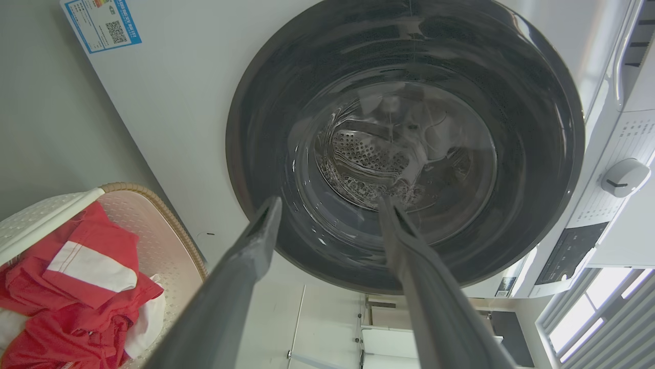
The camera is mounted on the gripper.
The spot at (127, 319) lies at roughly 0.397 metres from the camera.
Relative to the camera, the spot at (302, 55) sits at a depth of 0.297 metres.
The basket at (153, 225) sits 0.412 metres from the camera.
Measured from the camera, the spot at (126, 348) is 0.403 metres away.
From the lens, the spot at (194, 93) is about 0.366 metres away.
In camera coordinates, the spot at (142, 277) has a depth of 0.411 metres.
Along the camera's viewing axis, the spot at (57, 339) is 0.302 metres out.
